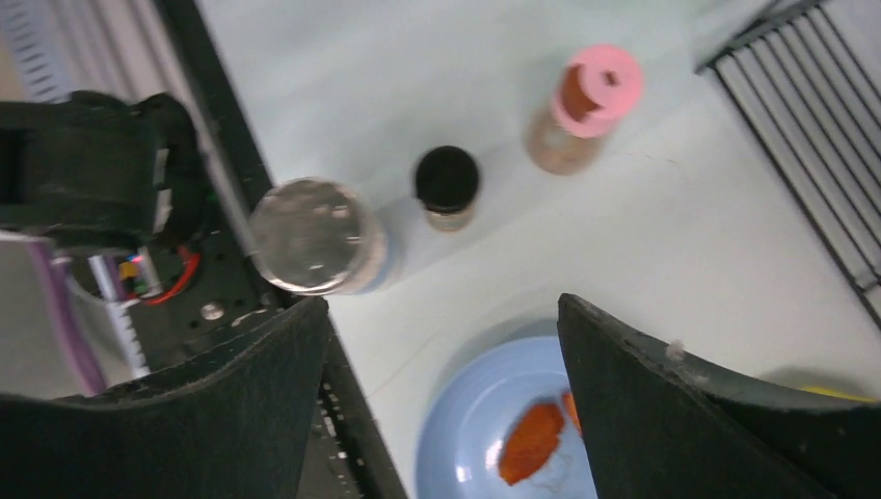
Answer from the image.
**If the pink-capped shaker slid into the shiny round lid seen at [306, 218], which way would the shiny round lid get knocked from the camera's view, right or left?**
Left

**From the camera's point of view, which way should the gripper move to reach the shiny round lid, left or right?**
Left

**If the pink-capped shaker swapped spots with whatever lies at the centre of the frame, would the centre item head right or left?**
Right

